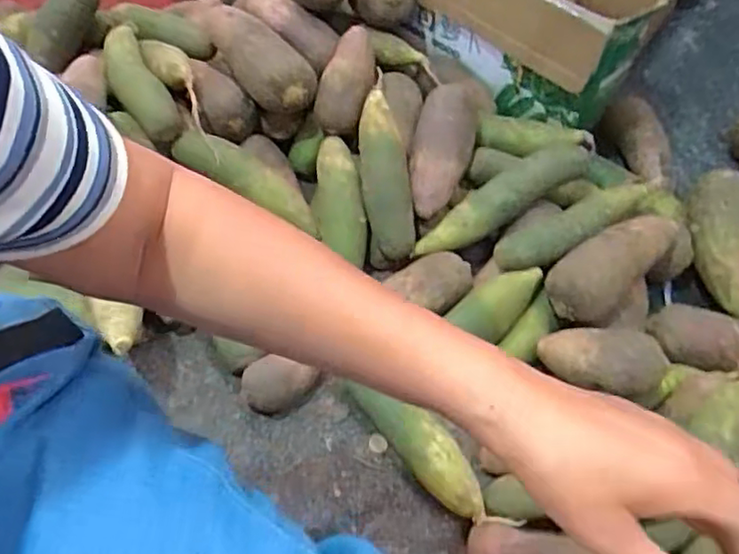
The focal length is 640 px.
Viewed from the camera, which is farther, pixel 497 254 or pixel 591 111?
pixel 591 111

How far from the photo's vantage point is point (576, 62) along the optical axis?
769 millimetres

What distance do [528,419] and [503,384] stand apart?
0.02 metres

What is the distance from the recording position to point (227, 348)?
707 mm

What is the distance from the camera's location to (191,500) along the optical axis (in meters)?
0.25

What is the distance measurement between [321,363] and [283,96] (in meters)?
0.55

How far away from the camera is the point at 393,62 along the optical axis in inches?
34.54

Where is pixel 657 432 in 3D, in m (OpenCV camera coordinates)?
(0.126, 0.068, 0.277)

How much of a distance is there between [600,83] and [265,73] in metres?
0.42

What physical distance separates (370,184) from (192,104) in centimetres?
24.0

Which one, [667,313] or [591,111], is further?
[591,111]

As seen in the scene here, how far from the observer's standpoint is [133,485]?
0.859 ft

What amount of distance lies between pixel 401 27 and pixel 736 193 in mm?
494

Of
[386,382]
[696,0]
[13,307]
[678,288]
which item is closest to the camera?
[386,382]

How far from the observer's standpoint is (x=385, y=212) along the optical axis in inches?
30.14

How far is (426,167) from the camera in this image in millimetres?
793

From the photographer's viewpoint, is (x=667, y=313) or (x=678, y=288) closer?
(x=667, y=313)

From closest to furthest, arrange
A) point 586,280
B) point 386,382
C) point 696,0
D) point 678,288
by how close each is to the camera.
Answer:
1. point 386,382
2. point 586,280
3. point 678,288
4. point 696,0

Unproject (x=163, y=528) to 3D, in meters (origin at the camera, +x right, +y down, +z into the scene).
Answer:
(-0.077, 0.094, 0.237)

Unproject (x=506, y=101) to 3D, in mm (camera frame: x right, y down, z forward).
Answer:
(190, -243, 881)

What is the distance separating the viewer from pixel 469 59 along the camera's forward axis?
2.869ft

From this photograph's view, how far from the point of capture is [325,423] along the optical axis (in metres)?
0.71

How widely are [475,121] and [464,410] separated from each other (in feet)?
2.10
